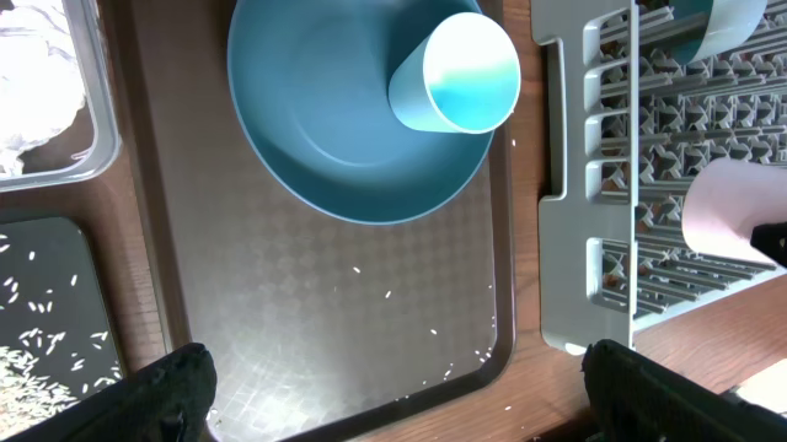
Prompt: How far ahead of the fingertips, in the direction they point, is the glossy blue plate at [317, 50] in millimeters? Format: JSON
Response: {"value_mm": 257}

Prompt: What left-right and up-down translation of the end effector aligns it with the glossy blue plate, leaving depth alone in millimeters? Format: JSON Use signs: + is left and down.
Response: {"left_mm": 59, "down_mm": -56}

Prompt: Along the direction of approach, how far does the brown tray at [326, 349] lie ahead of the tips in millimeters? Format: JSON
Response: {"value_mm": 180}

